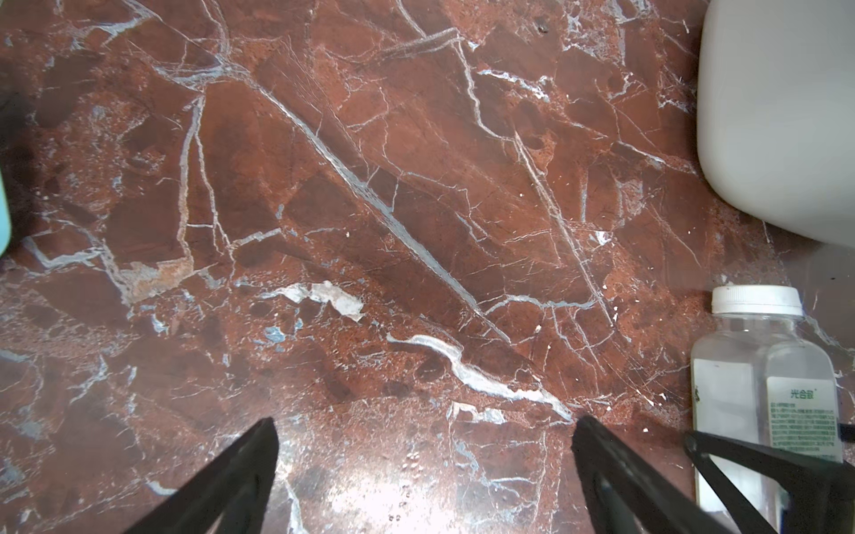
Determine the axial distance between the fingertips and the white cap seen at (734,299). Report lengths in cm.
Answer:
10.7 centimeters ahead.
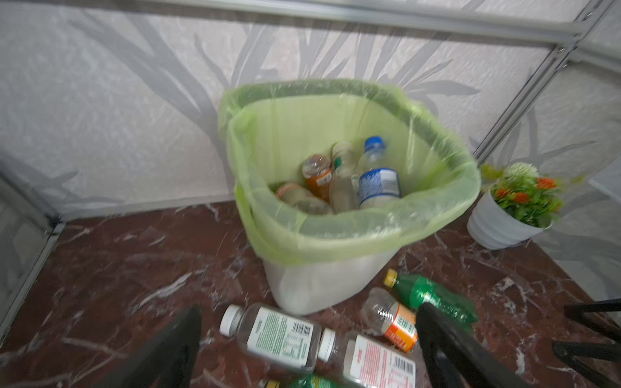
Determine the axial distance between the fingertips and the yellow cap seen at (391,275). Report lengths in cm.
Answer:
24.8 centimeters ahead.
